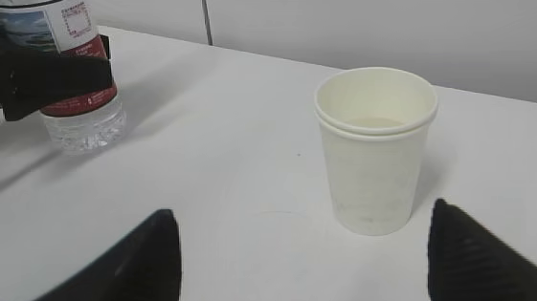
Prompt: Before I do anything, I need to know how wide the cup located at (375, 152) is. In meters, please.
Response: 0.058 meters wide.

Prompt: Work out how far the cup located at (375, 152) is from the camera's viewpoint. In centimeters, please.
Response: I'd estimate 25.5 centimeters.

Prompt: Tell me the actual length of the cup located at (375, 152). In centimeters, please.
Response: My estimate is 10.3 centimeters.

